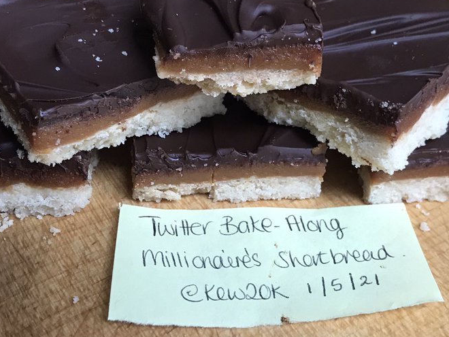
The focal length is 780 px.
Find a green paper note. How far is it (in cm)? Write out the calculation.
Position in the image: (265, 265)
Edges: (113, 269), (424, 260)
Span in the image = sqrt((424 - 113)**2 + (269 - 260)**2) = 311 px
Real span ~ 7.5 cm
Depth = focal length * real span / span in the image = 780 * 7.5 / 311 = 18.8 cm
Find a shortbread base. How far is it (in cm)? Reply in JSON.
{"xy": [378, 141], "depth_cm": 18.9}
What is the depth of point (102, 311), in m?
0.18
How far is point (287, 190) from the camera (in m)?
0.20
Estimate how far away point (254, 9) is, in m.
0.18
